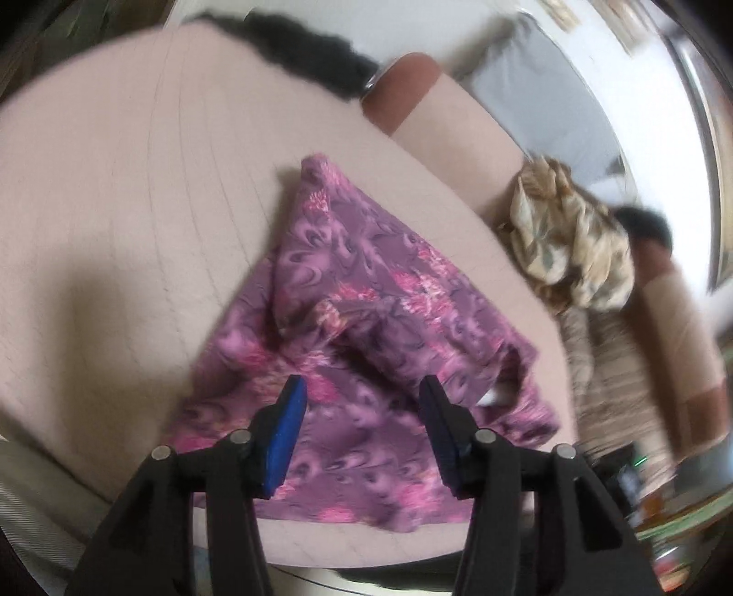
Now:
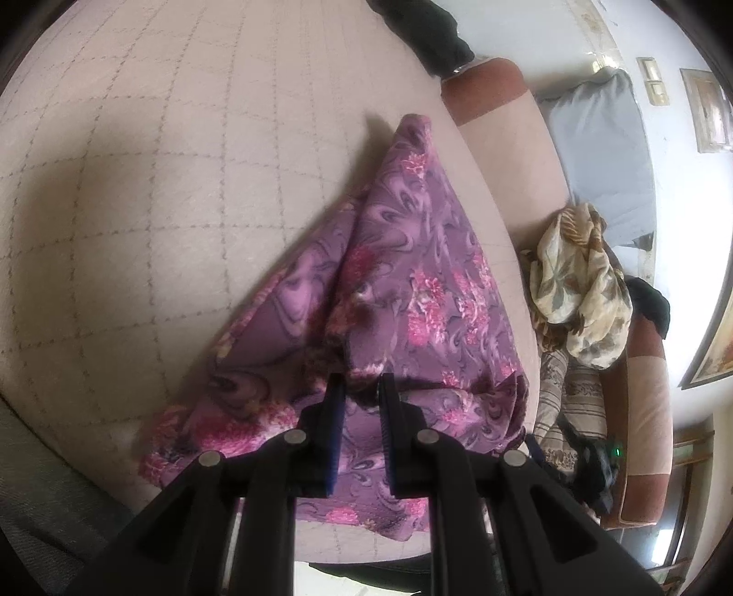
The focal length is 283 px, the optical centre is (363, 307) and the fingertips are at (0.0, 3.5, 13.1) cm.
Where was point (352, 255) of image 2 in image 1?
[274, 299]
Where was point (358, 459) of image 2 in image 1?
[331, 460]
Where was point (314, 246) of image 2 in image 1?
[238, 302]
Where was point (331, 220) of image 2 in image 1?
[253, 277]
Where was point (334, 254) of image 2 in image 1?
[255, 303]
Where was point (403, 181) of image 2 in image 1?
[307, 221]
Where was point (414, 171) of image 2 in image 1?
[318, 208]
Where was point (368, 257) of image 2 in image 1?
[284, 298]
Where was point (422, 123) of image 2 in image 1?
[316, 161]
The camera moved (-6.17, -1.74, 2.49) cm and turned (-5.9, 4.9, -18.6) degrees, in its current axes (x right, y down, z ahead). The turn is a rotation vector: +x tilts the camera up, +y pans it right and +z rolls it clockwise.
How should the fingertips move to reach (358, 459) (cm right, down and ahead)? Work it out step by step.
Same point in image 1: (331, 460)
Lens distortion: too large to triangulate
Depth by eye ≈ 14.6 cm
Right of the camera ≈ -0.3 cm
Down from the camera ≈ 8.7 cm
Offset = (right, down, depth) − fingertips = (-0.3, 8.7, 14.6) − (0.0, 3.5, 13.1) = (-0.3, 5.2, 1.5) cm
If I closed now, would that point be between the fingertips? no
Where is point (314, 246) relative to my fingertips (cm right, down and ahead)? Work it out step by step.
Same point in image 1: (238, 302)
Lens distortion: too large to triangulate
Depth by eye ≈ 13.4 cm
Right of the camera = (x − centre x) × depth / focal length = (314 − 363) × 13.4 / 283 = -2.3 cm
Down from the camera = (y − centre y) × depth / focal length = (246 − 307) × 13.4 / 283 = -2.9 cm
Offset = (right, down, depth) − fingertips = (-2.3, -2.9, 13.4) − (0.0, 3.5, 13.1) = (-2.3, -6.4, 0.3) cm
If I closed now, would that point be between the fingertips? no
